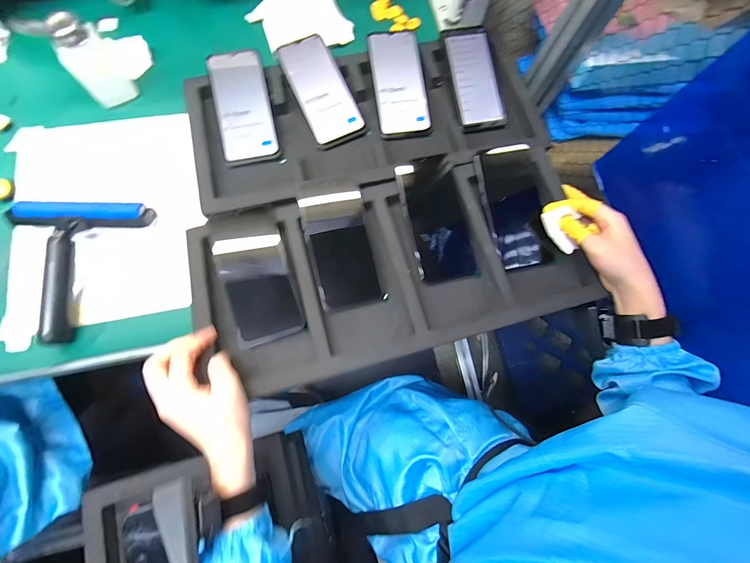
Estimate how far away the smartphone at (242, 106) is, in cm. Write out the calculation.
Edge pixels: (232, 52), (254, 162)
True size across the view ≈ 15.5 cm
Size in pixels = √((254 - 232)² + (162 - 52)²) = 112 px
Focal length ≈ 340 px
Distance = focal length × true size / size in pixels = 340 × 15.5 / 112 = 47.1 cm
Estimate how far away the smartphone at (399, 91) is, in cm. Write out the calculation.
Edge pixels: (391, 33), (407, 135)
True size across the view ≈ 15.1 cm
Size in pixels = √((407 - 391)² + (135 - 33)²) = 103 px
Distance = focal length × true size / size in pixels = 340 × 15.1 / 103 = 49.8 cm
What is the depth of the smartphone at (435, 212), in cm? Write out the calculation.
Edge pixels: (424, 159), (451, 280)
True size across the view ≈ 15.9 cm
Size in pixels = √((451 - 424)² + (280 - 159)²) = 124 px
Distance = focal length × true size / size in pixels = 340 × 15.9 / 124 = 43.6 cm
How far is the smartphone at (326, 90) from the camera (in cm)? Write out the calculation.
Edge pixels: (297, 42), (344, 138)
True size across the view ≈ 15.4 cm
Size in pixels = √((344 - 297)² + (138 - 42)²) = 107 px
Distance = focal length × true size / size in pixels = 340 × 15.4 / 107 = 48.9 cm
